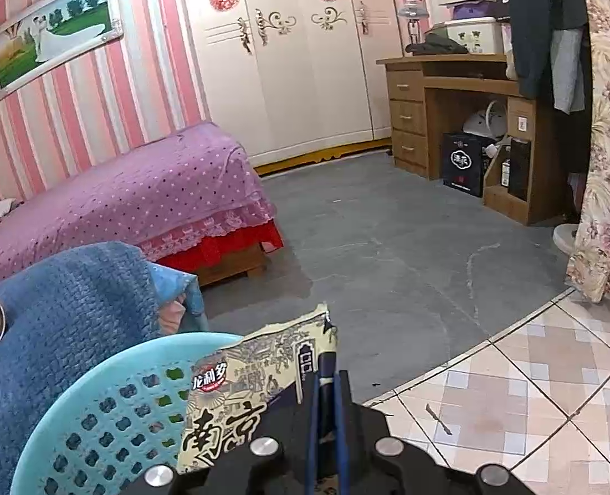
<question>Work out how far the point at (340,257) is from the camera's viewpoint.</question>
<answer>1.28 m</answer>
<question>How far away from the viewer does the point at (205,85) sit?</question>
<answer>2.08 m</answer>
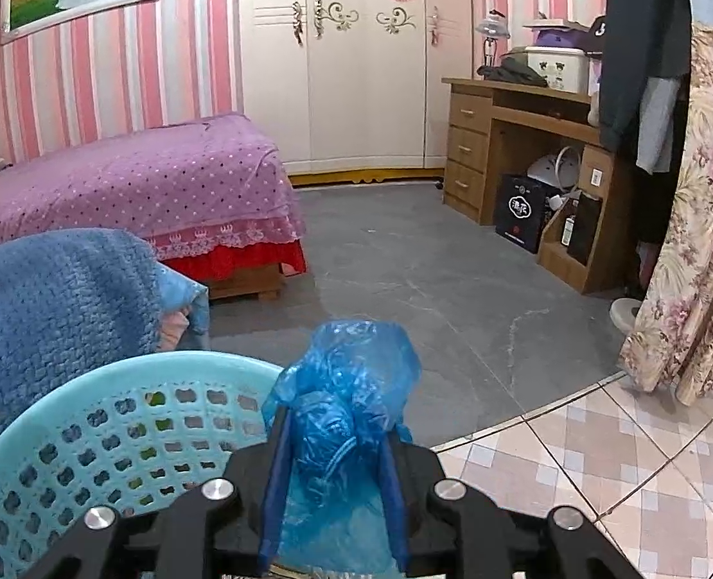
<question>Work out how far the point at (38,338) is from the camera's viewpoint.</question>
<answer>0.26 m</answer>
<question>How far away from the viewer does the point at (500,137) sit?</question>
<answer>1.71 m</answer>
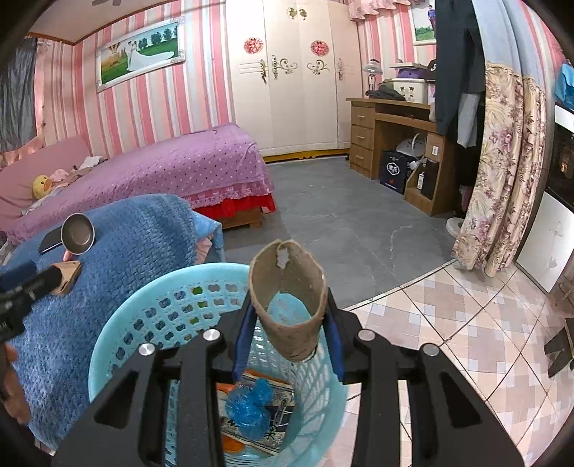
<question>Work out how far the point at (431,278) is from the camera's viewpoint.</question>
<answer>0.83 m</answer>
<question>How far away from the viewer does the point at (287,83) sit?</question>
<answer>1.98 m</answer>
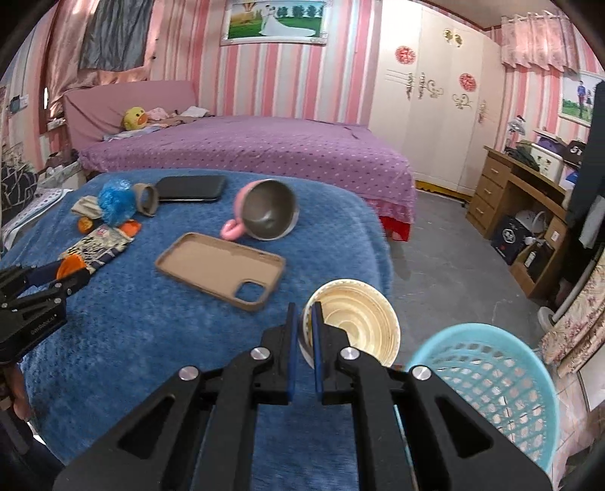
<question>Work out how far the point at (279,390) is from the camera's viewpoint.</question>
<answer>0.06 m</answer>
<question>How far away from the viewer does the point at (132,238) sit?</question>
<answer>0.27 m</answer>
